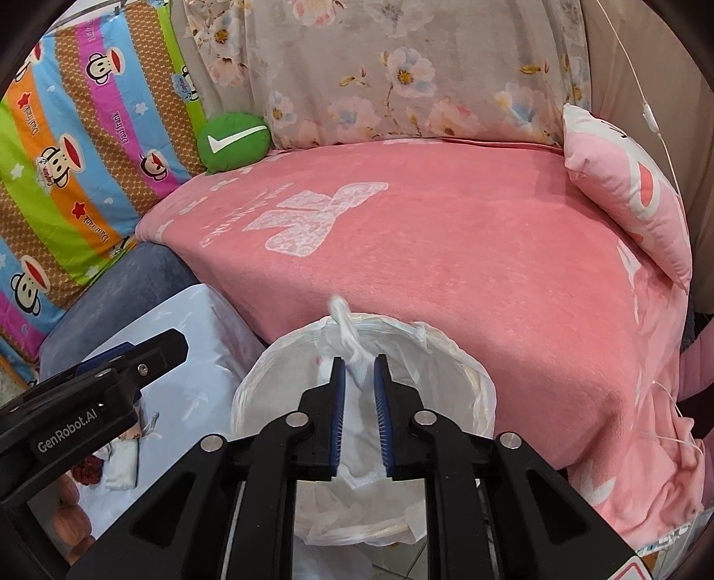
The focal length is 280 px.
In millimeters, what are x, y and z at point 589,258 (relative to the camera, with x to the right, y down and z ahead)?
(322, -59, 283)

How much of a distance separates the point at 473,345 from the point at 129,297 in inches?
34.79

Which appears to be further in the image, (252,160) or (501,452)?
(252,160)

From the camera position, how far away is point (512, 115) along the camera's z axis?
1.804 ft

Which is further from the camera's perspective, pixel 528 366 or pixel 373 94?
pixel 373 94

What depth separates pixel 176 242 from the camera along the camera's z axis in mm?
640

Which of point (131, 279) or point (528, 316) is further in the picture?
point (131, 279)

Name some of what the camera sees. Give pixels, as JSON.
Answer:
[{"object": "white glove", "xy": [350, 344]}]

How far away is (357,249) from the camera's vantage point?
1.282 feet

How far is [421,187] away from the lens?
0.500m

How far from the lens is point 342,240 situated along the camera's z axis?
1.358ft

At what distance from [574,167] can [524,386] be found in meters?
0.344

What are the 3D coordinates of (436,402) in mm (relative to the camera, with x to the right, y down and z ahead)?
(99, 130, 328)

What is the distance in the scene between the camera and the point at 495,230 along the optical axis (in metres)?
0.360

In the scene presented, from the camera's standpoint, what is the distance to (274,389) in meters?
0.309

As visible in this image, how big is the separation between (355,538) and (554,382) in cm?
23.4

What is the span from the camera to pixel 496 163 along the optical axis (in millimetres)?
538

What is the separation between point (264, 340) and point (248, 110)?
1116 millimetres
